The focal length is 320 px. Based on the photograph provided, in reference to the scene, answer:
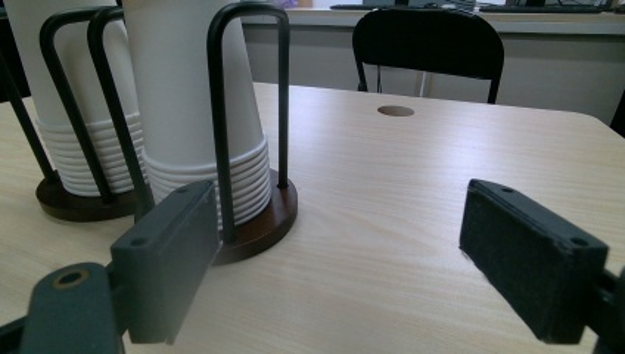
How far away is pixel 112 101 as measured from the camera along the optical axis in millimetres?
171

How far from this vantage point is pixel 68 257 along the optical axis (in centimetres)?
18.9

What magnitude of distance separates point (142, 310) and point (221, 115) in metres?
0.103

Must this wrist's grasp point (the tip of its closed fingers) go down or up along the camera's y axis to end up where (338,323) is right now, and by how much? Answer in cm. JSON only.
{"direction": "down", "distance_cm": 6.3}

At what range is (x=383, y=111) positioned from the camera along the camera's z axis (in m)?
0.437

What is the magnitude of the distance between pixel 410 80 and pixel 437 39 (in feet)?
2.124

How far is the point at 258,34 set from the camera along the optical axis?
1676mm

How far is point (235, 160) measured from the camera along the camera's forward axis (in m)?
0.177

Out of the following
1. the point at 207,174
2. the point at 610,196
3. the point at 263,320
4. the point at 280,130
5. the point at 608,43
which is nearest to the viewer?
the point at 263,320

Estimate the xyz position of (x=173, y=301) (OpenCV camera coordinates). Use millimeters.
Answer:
(-30, 27, 69)

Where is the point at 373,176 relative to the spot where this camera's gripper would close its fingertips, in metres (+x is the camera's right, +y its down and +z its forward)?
(0.044, -0.007, 0.164)

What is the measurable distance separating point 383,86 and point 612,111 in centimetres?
90.3

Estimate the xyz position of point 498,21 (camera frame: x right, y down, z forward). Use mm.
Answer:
(737, -612, 1253)

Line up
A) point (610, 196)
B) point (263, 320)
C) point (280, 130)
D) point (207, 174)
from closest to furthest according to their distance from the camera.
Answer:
point (263, 320) < point (207, 174) < point (280, 130) < point (610, 196)

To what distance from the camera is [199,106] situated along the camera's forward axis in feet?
0.525

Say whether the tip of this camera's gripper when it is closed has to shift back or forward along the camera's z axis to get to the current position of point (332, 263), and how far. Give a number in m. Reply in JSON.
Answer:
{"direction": "forward", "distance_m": 0.073}

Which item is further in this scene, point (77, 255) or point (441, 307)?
point (77, 255)

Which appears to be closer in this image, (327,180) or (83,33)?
(83,33)

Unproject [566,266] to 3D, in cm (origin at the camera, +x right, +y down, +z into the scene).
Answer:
(4.9, 1.7, 6.1)

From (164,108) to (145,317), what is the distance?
0.121 metres

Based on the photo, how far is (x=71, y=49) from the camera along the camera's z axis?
186 millimetres

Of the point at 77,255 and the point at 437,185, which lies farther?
the point at 437,185

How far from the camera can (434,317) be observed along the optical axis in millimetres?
154

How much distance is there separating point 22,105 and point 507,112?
1.687ft

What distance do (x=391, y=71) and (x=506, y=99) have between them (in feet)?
1.672

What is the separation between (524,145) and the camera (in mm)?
337

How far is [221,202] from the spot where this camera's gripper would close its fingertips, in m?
0.084
